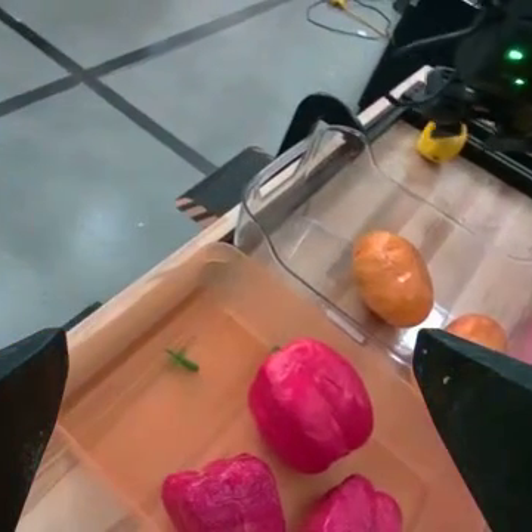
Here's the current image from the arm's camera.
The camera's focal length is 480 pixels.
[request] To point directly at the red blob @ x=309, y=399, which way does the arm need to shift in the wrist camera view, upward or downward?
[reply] Down
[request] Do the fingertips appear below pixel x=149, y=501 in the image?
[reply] No
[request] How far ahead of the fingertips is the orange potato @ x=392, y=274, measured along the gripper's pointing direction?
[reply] Approximately 0.287m
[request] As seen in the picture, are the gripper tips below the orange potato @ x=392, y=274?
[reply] Yes
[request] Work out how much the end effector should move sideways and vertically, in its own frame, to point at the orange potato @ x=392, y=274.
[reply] Right 0.151m, then down 0.087m
